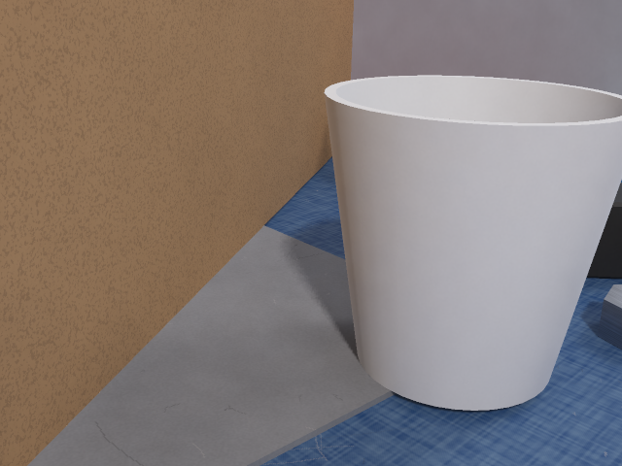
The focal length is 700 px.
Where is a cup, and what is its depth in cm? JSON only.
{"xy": [469, 226], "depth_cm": 16.1}
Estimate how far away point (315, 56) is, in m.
0.383
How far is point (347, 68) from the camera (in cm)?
47.1
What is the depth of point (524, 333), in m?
0.177
